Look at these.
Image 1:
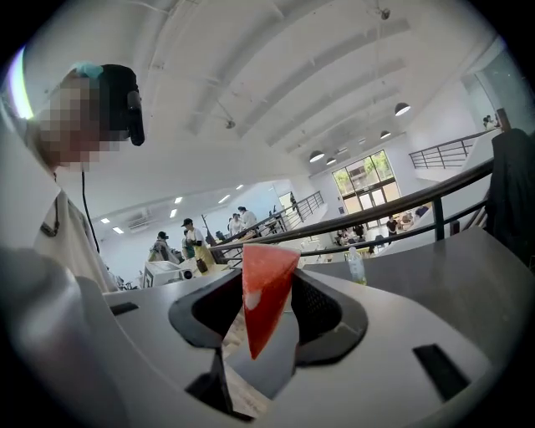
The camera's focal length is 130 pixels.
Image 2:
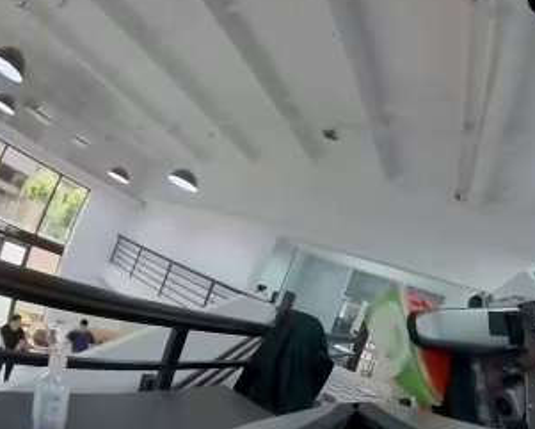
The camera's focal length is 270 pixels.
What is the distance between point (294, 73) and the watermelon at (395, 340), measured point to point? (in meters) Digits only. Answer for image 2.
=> 3.76
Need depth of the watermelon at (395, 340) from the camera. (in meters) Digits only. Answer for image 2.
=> 0.16
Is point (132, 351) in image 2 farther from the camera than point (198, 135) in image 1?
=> Nope.
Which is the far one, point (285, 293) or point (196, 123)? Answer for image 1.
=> point (196, 123)
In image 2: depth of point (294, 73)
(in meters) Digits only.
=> 3.40
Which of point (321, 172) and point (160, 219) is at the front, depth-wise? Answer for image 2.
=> point (321, 172)
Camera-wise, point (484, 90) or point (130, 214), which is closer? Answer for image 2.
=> point (484, 90)
